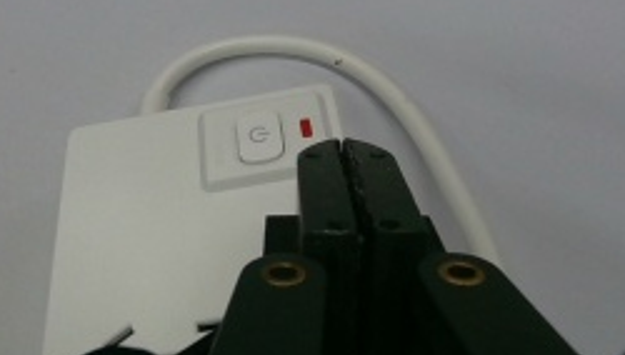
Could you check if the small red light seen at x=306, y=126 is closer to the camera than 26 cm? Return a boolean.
True

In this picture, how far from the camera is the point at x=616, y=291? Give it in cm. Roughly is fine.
15

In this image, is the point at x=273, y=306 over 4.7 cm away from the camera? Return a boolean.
True

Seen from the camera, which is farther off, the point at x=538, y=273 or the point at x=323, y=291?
point at x=538, y=273

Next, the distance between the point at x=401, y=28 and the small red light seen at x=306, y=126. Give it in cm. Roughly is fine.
8

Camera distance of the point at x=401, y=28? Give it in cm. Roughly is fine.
21

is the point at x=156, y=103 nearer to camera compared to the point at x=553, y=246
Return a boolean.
False

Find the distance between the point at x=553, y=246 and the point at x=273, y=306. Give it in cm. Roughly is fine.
12

